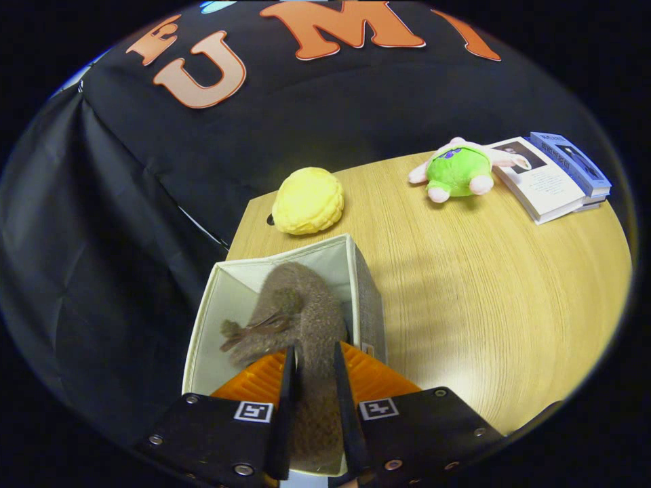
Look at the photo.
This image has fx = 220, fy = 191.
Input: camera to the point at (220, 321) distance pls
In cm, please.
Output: Approximately 24.3 cm.
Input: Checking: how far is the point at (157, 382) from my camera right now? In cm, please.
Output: The point at (157, 382) sits about 44.2 cm away.
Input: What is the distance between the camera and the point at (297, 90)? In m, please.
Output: 0.470 m.
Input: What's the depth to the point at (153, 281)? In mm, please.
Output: 632 mm, roughly.
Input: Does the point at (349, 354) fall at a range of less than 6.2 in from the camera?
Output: Yes
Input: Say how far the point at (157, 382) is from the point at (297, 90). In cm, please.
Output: Just about 114.7 cm.
